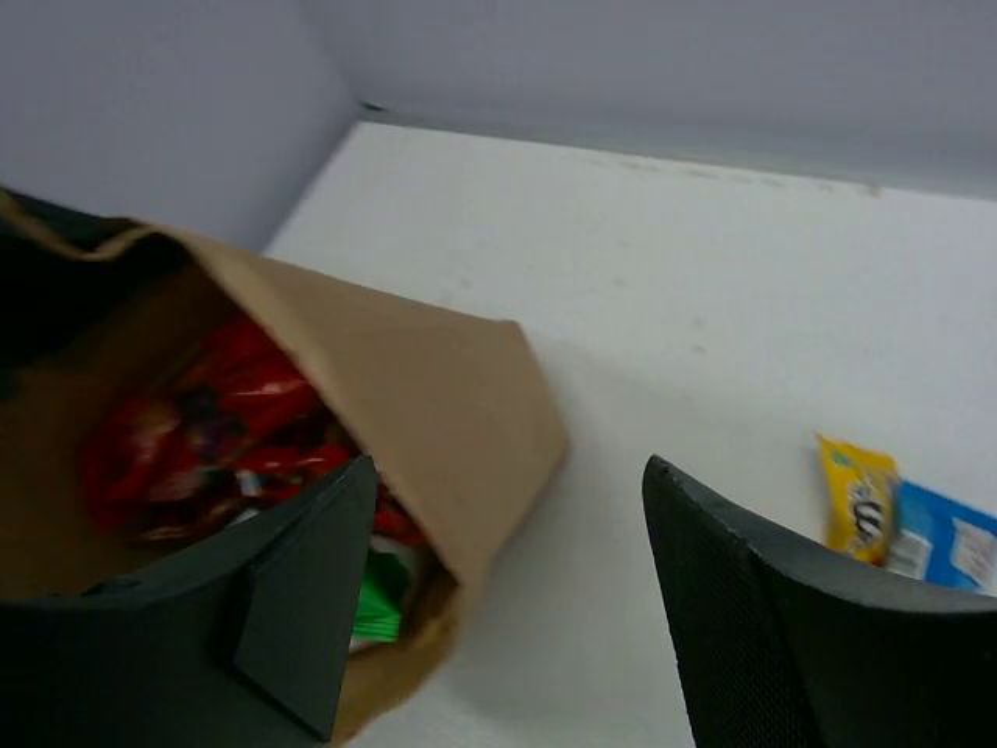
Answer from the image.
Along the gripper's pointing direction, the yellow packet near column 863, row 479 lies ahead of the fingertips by 13 cm.
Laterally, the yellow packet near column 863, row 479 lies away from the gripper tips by 23 cm to the right.
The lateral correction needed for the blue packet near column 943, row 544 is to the right.
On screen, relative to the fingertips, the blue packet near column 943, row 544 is lower.
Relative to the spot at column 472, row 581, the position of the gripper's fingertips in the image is higher.
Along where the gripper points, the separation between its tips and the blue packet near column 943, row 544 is 8 cm.
